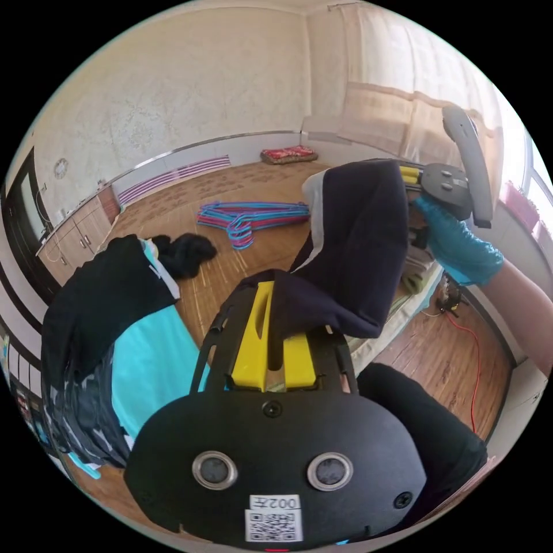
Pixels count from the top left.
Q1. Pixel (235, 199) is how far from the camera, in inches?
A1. 31.4 in.

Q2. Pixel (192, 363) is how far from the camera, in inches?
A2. 9.8 in.

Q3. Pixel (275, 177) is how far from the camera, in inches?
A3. 43.3 in.

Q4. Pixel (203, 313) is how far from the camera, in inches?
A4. 13.5 in.

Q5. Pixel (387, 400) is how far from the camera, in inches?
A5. 7.8 in.

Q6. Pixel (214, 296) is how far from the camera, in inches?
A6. 14.6 in.

